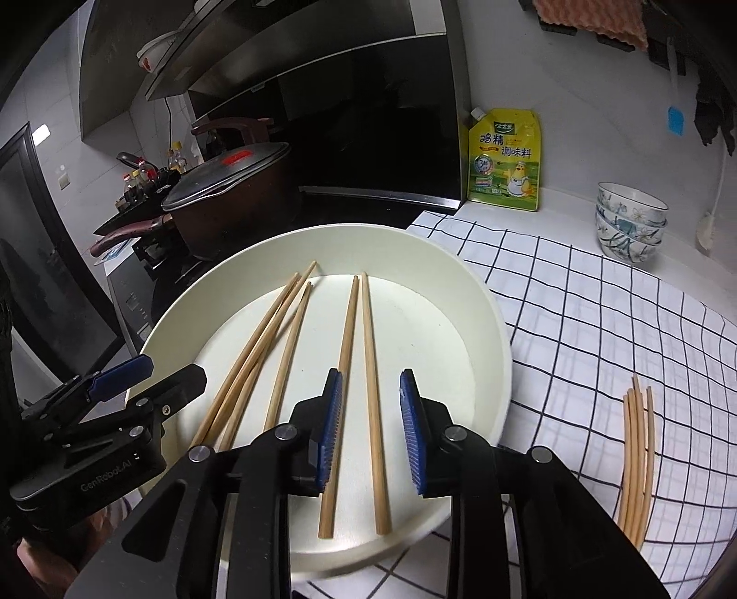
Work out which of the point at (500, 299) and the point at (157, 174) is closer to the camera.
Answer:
The point at (500, 299)
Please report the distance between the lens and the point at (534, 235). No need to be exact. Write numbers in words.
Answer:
Fourteen inches
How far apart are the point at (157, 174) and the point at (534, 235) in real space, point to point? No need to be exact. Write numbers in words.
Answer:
Fifty-eight inches
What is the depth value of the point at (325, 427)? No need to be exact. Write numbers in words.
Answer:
Three inches
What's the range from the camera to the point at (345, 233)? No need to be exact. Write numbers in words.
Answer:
Eleven inches
